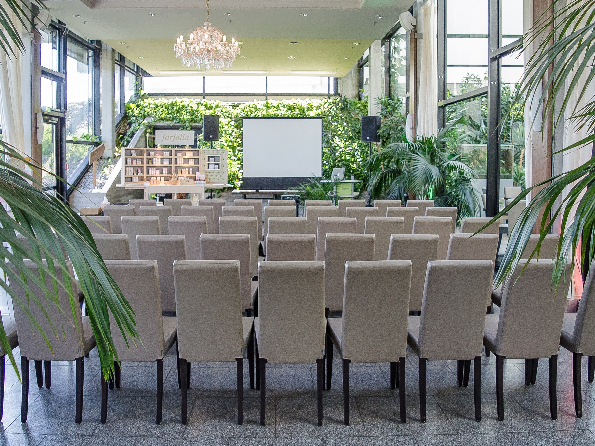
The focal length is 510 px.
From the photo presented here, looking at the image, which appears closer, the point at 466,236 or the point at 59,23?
the point at 466,236

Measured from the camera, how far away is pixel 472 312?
2630mm

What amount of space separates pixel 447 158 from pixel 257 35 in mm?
5005

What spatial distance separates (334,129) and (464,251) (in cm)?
1037

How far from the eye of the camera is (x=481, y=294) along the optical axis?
8.61ft

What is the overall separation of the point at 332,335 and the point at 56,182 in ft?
32.5

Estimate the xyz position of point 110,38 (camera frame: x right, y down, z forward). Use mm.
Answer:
(-4004, -3940, 10851)

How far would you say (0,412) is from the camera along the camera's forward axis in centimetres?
261

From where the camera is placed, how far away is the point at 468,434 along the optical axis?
2544 millimetres

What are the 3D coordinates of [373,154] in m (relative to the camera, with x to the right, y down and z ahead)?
(1.26, -1.13, 8.49)

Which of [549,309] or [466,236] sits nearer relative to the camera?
[549,309]

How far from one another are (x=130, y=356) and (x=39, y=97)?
323 inches

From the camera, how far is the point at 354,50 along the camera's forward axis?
12.5 m

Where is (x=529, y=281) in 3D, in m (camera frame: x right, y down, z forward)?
(1.17, 0.30, 2.59)

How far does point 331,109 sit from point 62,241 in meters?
13.5

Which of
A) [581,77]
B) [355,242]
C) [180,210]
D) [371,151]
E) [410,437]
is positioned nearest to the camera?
[410,437]

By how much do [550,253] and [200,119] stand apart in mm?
12554

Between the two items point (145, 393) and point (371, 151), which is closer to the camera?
point (145, 393)

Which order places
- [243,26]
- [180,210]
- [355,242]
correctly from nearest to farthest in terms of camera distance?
[355,242] → [180,210] → [243,26]

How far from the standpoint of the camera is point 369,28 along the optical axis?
403 inches

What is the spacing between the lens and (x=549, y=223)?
1243mm

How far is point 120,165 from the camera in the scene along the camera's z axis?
1334cm

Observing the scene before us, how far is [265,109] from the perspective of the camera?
14779 millimetres
